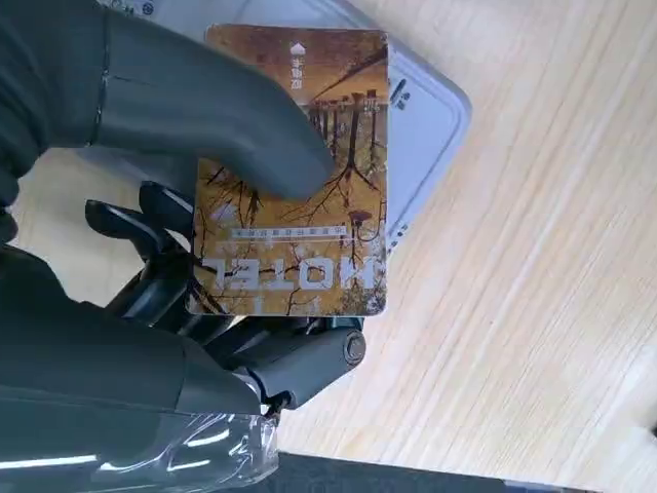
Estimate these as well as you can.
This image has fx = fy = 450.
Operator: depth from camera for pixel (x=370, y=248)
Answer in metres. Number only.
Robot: 0.116
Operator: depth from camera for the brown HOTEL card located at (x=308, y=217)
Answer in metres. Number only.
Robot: 0.117
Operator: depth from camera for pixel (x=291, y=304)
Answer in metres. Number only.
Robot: 0.116
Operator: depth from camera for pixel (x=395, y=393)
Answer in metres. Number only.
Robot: 0.239
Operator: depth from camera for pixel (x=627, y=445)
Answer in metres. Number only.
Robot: 0.306
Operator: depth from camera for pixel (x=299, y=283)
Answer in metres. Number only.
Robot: 0.116
